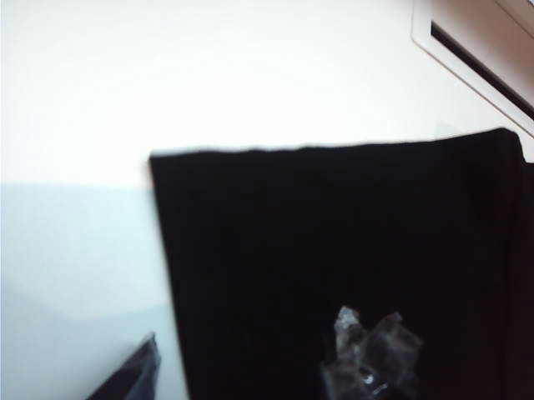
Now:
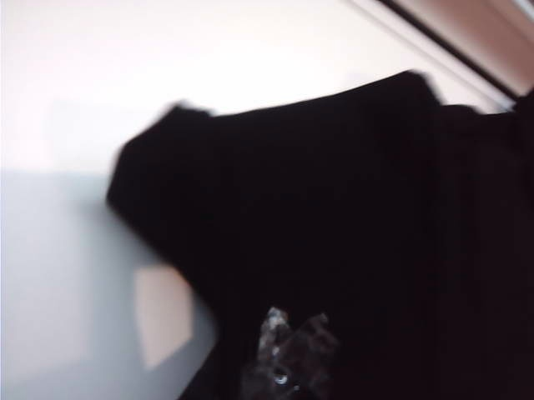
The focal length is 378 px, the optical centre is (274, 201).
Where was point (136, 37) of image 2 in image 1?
[290, 76]
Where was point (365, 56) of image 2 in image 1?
[459, 107]
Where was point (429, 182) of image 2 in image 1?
[506, 226]
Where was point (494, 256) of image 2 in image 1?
out of view
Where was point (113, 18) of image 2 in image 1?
[276, 60]
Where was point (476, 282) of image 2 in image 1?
out of view
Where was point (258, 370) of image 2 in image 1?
on the gripper
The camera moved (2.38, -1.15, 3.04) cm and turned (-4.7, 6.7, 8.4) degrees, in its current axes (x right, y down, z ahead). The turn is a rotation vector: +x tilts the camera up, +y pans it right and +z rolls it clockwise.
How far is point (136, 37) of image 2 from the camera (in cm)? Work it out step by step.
In image 1: (290, 76)
Lens distortion: small
Corrected for the turn = (290, 76) rotated by (4.7, -6.7, -8.4) degrees = (224, 42)
Parallax in x = 224 - 136 = 88 px
Pixels from centre = 224 - 274 = -50 px
Depth = (focal length * move right - pixels from centre * move ahead) / parallax = (378 * 2.38 - (-50) * 3.04) / 88 = (899.64 - (-152)) / 88 = 1051.64 / 88 = 12.0 cm
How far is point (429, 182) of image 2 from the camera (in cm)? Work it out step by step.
In image 1: (506, 226)
Lens distortion: small
Corrected for the turn = (506, 226) rotated by (4.7, -6.7, -8.4) degrees = (448, 165)
Parallax in x = 448 - 429 = 19 px
Pixels from centre = 448 - 274 = 174 px
Depth = (focal length * move right - pixels from centre * move ahead) / parallax = (378 * 2.38 - 174 * 3.04) / 19 = (899.64 - 528.96) / 19 = 370.68 / 19 = 19.5 cm
